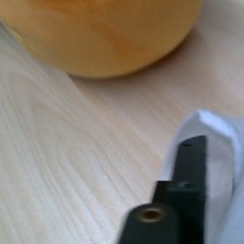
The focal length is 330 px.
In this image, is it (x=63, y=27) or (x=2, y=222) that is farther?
(x=2, y=222)

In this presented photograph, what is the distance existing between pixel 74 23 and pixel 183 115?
7.4 cm

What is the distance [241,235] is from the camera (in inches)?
2.72

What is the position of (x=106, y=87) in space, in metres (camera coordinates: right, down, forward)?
(-0.009, -0.022, 0.224)

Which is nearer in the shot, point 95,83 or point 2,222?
point 2,222

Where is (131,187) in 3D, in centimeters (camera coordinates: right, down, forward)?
(0.6, 3.5, 17.7)

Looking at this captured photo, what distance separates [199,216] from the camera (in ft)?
0.234

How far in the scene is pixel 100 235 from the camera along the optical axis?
170 millimetres

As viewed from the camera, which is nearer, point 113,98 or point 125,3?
point 125,3

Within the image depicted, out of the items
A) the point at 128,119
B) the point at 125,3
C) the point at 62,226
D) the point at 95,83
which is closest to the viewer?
the point at 125,3

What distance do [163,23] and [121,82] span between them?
5.6 centimetres

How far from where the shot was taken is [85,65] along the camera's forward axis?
0.194m

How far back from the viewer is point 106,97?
219 millimetres

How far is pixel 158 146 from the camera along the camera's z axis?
0.601 ft

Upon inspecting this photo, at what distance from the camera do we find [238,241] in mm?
69

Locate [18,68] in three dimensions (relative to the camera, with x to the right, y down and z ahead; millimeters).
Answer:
(-74, -39, 269)

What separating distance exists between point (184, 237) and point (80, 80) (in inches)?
7.01

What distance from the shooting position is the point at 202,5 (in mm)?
231

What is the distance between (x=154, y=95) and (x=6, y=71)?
12.5 cm

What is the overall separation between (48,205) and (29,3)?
104mm

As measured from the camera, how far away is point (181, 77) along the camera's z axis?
20.3 cm

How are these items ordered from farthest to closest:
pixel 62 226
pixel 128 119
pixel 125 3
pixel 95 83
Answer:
pixel 95 83, pixel 128 119, pixel 62 226, pixel 125 3

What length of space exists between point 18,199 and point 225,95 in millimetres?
133
